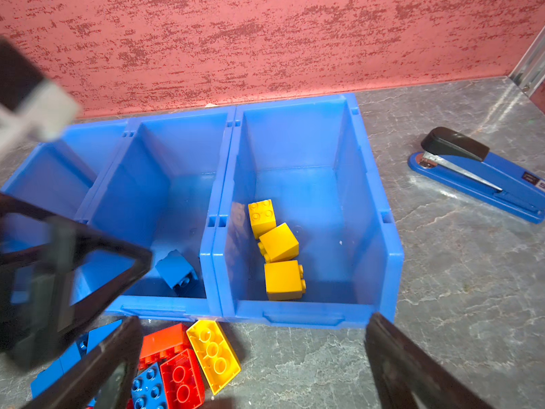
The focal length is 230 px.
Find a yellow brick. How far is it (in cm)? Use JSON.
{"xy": [278, 243], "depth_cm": 27.7}
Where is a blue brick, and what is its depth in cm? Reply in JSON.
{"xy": [174, 267], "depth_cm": 28.2}
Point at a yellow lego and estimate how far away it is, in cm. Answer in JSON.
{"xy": [212, 348], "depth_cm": 24.3}
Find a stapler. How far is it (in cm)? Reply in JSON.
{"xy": [457, 161], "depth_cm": 29.6}
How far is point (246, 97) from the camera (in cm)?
53.8
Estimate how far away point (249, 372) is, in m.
0.24
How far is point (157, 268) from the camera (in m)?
0.28
